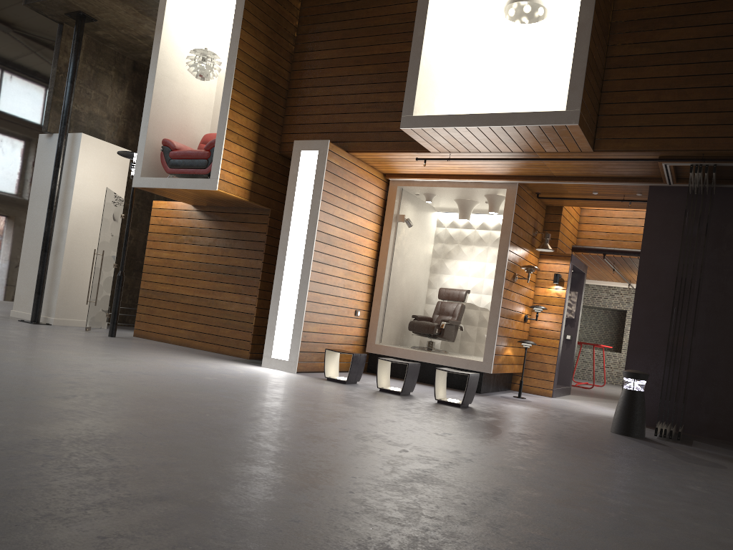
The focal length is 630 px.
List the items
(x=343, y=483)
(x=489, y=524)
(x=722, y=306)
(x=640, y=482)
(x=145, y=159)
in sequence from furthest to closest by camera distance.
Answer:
(x=145, y=159)
(x=722, y=306)
(x=640, y=482)
(x=343, y=483)
(x=489, y=524)

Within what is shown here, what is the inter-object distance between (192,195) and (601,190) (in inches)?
226

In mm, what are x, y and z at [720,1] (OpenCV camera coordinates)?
(3722, -3205, 6667)

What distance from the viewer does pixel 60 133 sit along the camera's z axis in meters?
10.3

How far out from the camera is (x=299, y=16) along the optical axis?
30.6 ft

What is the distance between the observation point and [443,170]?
895 centimetres

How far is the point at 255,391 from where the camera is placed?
6085mm

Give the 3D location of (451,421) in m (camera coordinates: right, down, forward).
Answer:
(0.79, 1.07, 5.93)

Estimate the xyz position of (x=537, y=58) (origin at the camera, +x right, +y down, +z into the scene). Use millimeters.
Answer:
(2254, -3277, 8369)

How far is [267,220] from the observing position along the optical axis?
9310 mm

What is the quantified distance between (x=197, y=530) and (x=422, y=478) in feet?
5.14

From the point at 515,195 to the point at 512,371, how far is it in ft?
8.81

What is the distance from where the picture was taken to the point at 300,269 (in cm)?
836

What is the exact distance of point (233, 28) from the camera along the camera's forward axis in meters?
8.37

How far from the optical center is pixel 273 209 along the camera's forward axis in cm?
935

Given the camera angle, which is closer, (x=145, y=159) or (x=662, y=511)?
(x=662, y=511)

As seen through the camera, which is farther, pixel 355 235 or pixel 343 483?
pixel 355 235

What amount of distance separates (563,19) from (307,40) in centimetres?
357

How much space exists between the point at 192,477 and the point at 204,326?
6.99 m

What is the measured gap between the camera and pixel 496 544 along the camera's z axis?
2.61 meters

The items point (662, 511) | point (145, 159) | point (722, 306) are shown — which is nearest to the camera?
point (662, 511)

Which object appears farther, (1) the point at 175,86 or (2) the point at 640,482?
(1) the point at 175,86

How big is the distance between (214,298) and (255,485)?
7002mm
